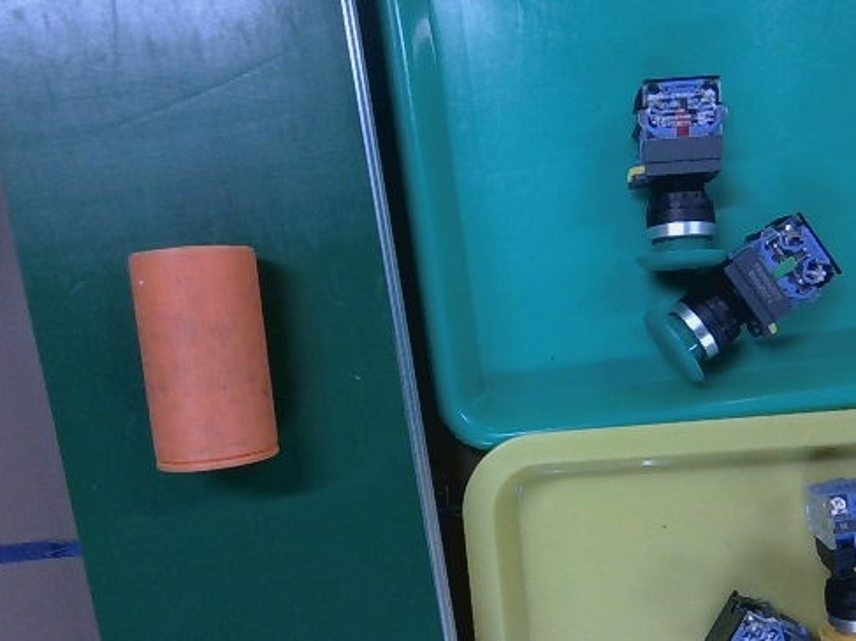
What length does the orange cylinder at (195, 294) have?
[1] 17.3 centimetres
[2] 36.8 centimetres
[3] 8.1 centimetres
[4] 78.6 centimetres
[3] 8.1 centimetres
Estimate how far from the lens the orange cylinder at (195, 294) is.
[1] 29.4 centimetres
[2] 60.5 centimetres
[1] 29.4 centimetres
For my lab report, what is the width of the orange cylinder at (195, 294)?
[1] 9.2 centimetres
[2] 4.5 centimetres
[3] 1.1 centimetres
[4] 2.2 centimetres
[2] 4.5 centimetres
